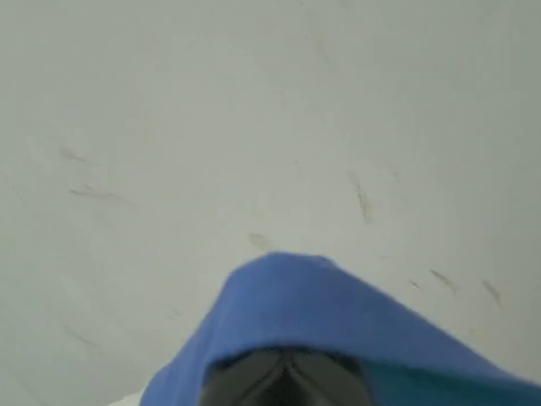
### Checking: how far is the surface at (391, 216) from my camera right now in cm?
26.7 centimetres

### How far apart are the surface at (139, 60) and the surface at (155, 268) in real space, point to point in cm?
13.3 centimetres

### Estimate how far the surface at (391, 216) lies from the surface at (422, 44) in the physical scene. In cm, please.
8.3 centimetres

